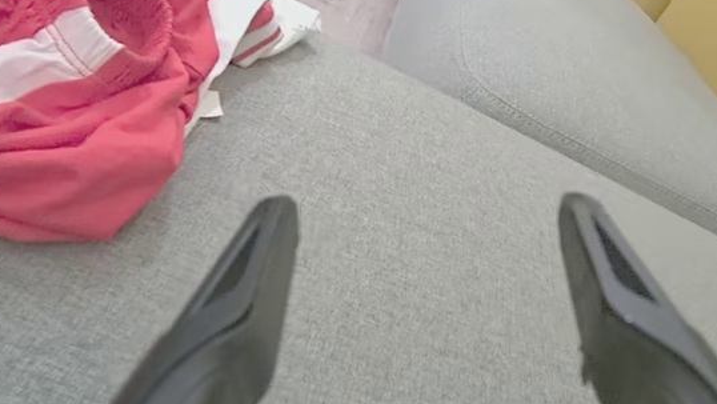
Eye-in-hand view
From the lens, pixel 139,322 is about 8 inches away.
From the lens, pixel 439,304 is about 11 inches away.
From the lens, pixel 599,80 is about 29 inches away.
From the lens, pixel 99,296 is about 8 inches away.
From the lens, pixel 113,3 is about 10 inches away.
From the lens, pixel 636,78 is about 32 inches away.
